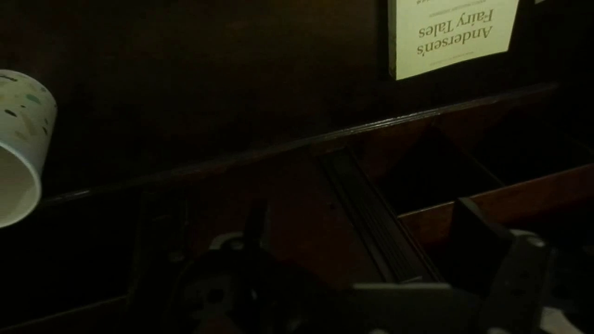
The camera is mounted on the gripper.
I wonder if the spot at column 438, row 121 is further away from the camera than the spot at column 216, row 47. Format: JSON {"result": true}
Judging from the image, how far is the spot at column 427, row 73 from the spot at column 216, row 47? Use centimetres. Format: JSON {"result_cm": 23.6}
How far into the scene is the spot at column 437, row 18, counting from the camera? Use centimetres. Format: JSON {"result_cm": 32.6}
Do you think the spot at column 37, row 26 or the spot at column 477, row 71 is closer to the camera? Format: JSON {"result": "spot at column 37, row 26"}
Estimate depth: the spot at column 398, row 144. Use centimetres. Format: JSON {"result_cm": 44.0}
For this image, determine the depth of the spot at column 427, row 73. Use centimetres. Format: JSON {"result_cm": 38.9}
